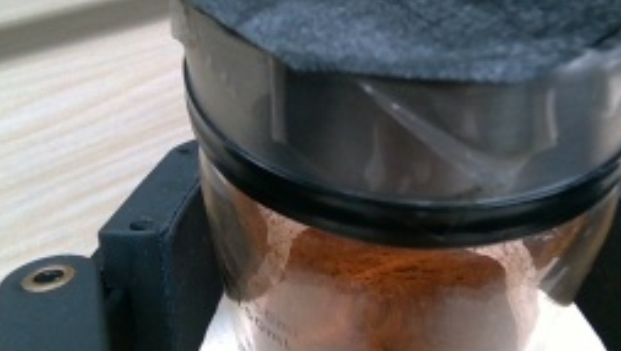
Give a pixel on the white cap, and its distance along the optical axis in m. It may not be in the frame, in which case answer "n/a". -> n/a
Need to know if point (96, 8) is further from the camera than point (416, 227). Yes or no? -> Yes.
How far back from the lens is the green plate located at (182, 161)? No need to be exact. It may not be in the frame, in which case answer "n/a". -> n/a
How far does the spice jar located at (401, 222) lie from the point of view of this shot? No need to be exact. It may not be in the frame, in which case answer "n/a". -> 0.06 metres.
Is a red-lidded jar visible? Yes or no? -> No.
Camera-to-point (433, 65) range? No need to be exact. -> 0.05 metres.
